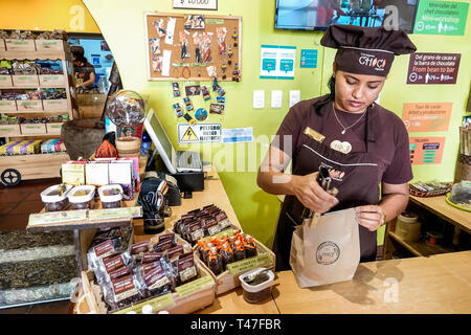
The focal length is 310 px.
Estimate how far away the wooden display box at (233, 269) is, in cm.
118.9
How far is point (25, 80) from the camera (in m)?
4.45
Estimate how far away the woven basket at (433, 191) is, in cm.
266.5
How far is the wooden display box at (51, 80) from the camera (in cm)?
453.1
